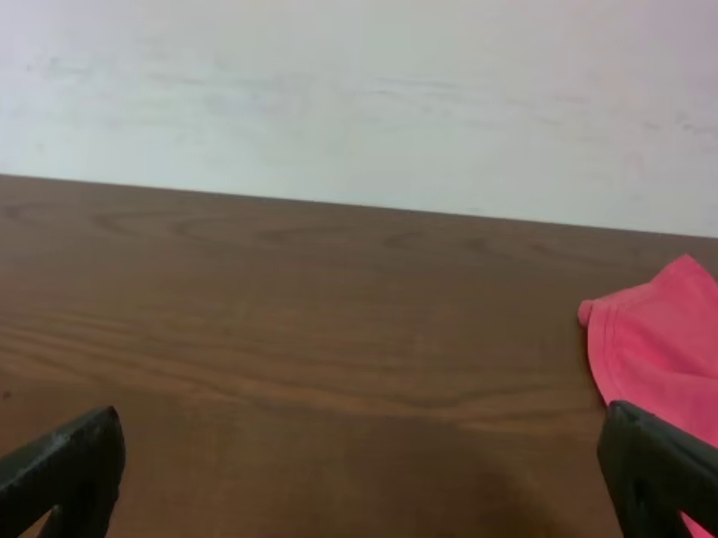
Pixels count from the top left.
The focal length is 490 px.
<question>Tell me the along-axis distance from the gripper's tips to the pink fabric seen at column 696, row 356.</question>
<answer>8.9 inches.</answer>
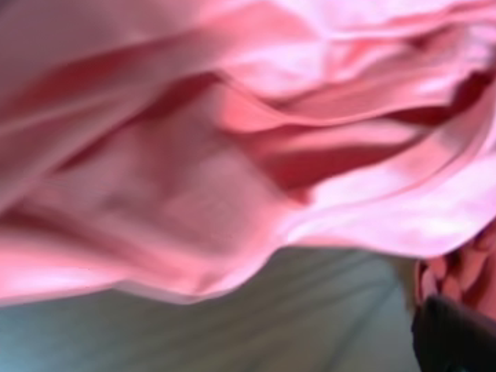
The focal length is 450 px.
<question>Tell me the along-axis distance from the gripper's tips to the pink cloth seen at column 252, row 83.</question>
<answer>4.2 inches.</answer>
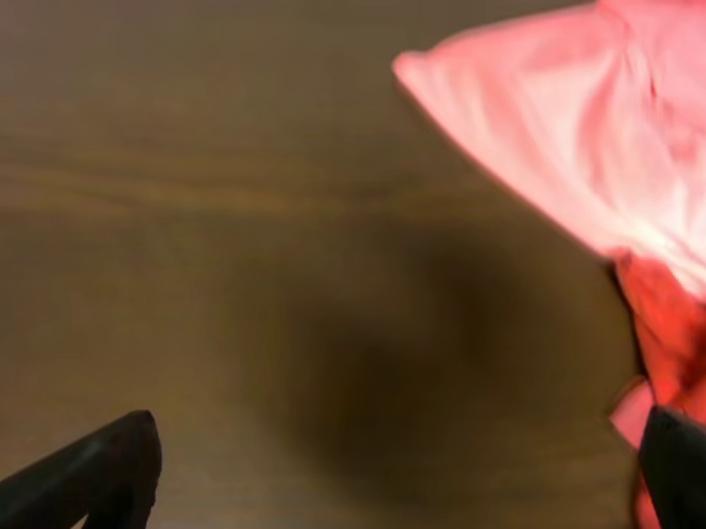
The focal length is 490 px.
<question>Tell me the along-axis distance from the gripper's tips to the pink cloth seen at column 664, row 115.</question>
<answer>12.4 inches.</answer>
